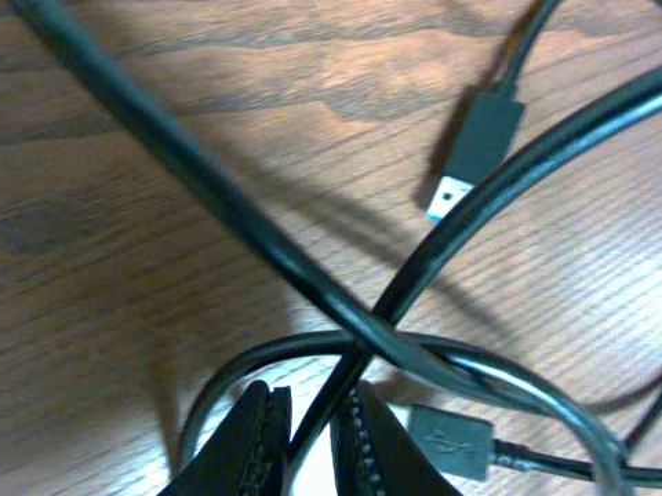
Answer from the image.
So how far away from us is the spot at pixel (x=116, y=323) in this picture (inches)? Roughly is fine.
Depth: 4 inches.

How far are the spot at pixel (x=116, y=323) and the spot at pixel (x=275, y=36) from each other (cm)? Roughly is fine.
Around 8 centimetres.

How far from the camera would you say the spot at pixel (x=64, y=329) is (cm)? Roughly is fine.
The depth is 9 centimetres.

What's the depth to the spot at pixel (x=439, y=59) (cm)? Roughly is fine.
Approximately 13 centimetres.

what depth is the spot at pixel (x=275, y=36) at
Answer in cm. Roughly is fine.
It's 11 centimetres away.

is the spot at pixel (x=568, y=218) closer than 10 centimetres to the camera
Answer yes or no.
no

